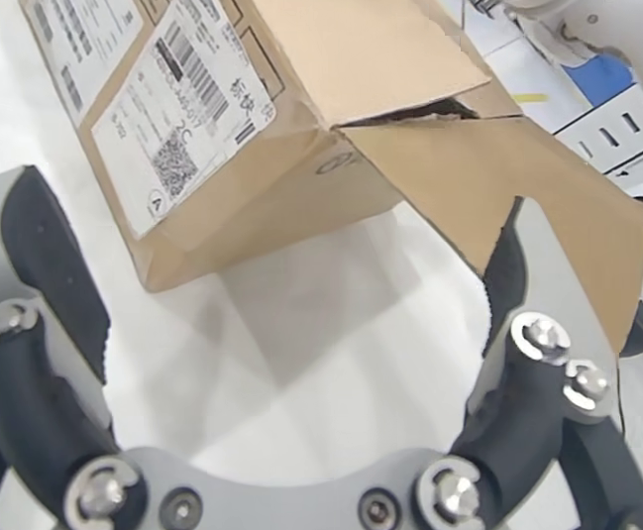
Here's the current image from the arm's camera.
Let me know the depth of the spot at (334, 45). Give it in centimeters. Around 19.8 cm
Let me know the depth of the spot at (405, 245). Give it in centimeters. Around 49.2 cm
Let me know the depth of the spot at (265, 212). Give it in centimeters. Around 23.7 cm
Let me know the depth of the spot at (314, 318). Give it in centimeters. Around 36.1 cm
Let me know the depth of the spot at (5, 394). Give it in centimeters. Around 6.9 cm
